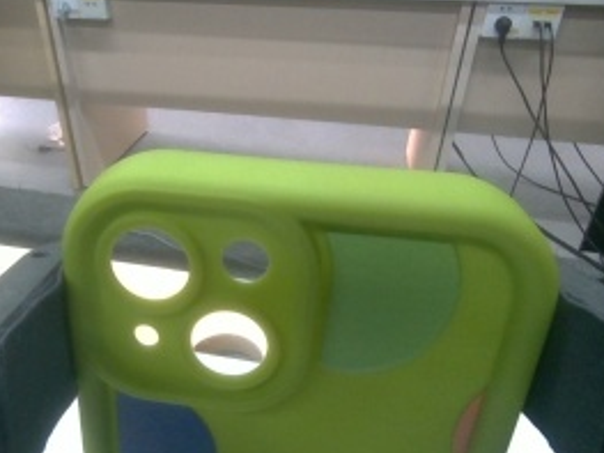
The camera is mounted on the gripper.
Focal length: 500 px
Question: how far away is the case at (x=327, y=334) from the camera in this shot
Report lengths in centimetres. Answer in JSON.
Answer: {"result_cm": 8.3}

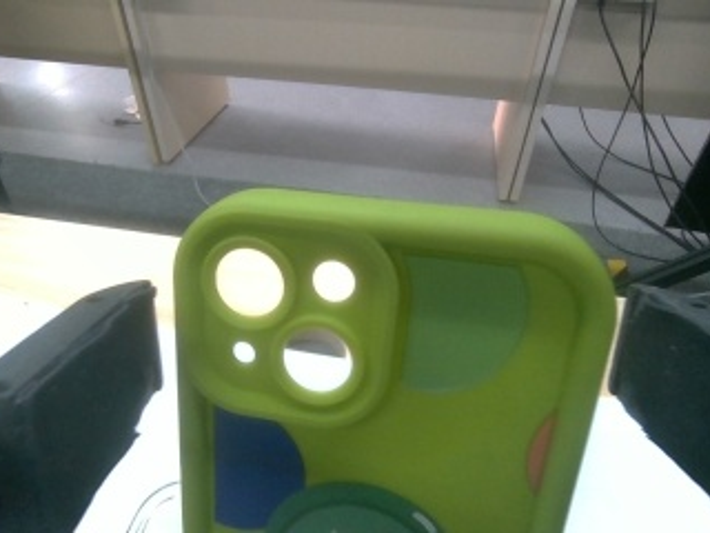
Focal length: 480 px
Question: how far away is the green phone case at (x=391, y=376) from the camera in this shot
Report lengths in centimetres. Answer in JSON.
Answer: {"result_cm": 8.9}

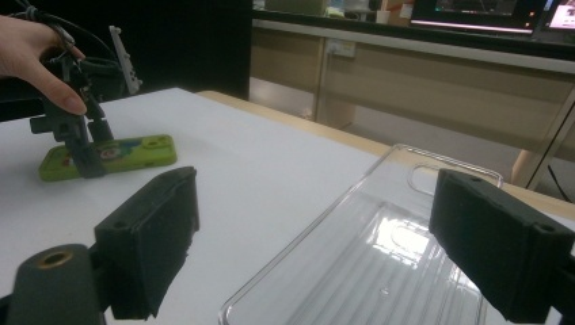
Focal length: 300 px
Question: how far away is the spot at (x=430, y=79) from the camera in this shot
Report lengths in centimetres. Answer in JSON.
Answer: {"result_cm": 146.2}

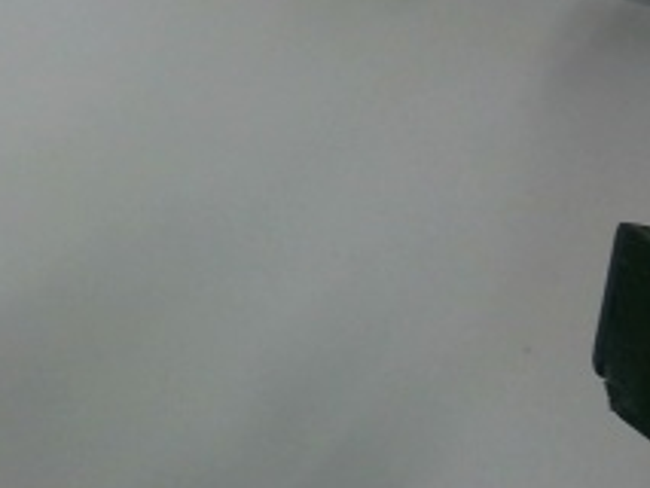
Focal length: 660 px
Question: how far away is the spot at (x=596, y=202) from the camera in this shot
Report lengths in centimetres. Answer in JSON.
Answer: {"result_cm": 26.2}

